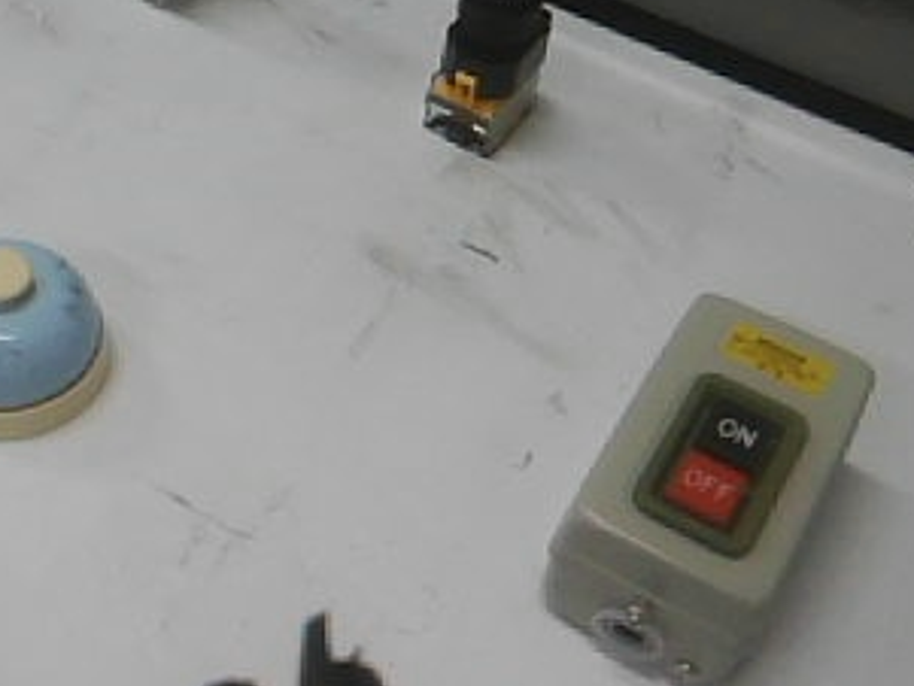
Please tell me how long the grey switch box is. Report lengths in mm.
approx. 106 mm
